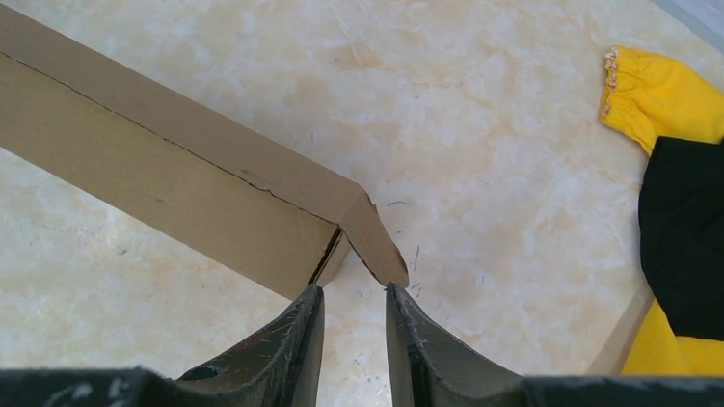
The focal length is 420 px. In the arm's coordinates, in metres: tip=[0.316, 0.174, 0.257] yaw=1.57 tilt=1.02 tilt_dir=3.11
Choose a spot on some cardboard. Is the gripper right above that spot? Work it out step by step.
Cardboard: pixel (253, 204)
Spot straight below the gripper: (343, 296)
Error right in the image ≈ -0.049 m
Error up in the image ≈ 0.043 m
Image right, in the arm's axes = (cos(yaw), sin(yaw)) = (cos(1.57), sin(1.57)) = (0.001, 1.000)
Image up, in the arm's axes = (-sin(yaw), cos(yaw)) = (-1.000, 0.001)
Move = error right × image right + error up × image up = -0.049 × (0.001, 1.000) + 0.043 × (-1.000, 0.001) = (-0.043, -0.049) m
New position = tip + move = (0.316, 0.174) + (-0.043, -0.049) = (0.273, 0.125) m
Length of the move = √((-0.043)² + (-0.049)²) = 0.065 m
Lined up (within 0.02 m)? 0.065 ≥ 0.02, so no
